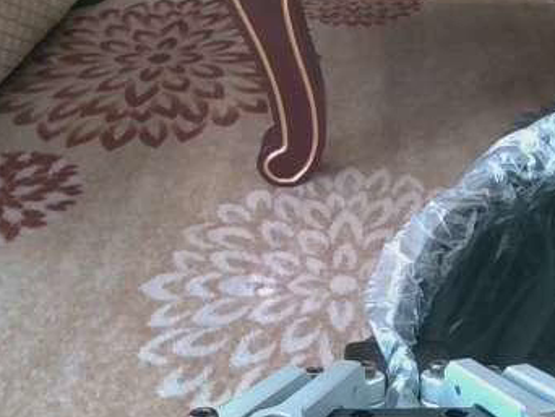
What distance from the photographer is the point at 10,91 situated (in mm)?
1165

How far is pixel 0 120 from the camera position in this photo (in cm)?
109.1

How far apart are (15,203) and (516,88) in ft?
2.602

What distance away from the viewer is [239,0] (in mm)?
734

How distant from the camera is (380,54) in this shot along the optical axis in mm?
1177

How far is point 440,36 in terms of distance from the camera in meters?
1.214

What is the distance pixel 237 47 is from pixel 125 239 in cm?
53.6

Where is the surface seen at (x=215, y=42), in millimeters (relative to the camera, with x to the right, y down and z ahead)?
(-117, -320, 1259)

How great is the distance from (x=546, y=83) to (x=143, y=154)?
2.204 ft

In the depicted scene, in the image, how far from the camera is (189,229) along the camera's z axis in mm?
841

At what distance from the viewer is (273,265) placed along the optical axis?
0.775 metres

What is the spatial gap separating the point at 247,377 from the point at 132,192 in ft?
1.193

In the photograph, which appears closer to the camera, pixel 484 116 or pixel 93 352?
pixel 93 352

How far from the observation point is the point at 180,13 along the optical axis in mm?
1382

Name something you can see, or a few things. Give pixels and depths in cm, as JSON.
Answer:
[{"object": "table leg", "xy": [286, 36], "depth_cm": 75.6}]

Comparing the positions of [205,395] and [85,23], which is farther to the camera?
[85,23]

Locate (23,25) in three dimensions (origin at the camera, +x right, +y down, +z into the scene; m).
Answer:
(-0.427, -0.312, 1.147)
